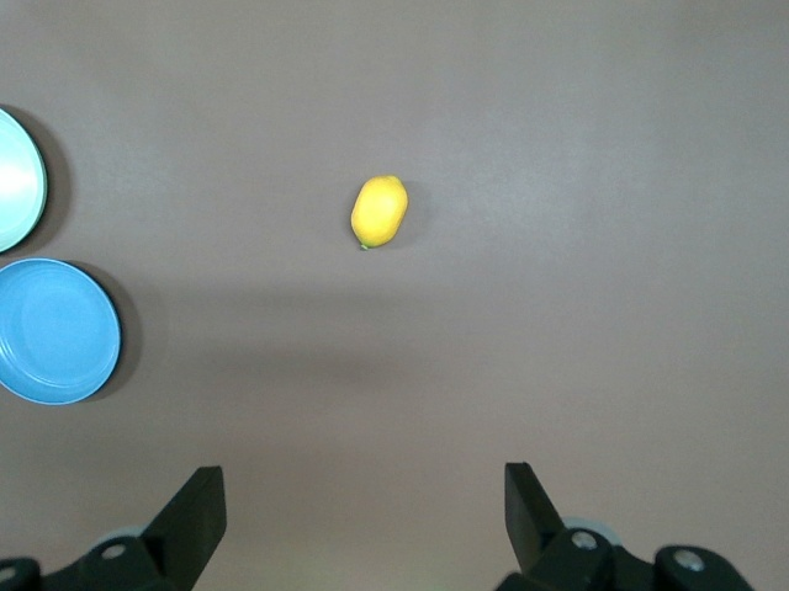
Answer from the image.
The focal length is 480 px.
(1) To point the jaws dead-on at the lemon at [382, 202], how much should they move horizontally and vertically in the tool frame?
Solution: Move 0.1 inches left and 4.8 inches up.
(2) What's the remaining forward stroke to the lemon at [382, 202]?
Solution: Looks like 15.1 inches.
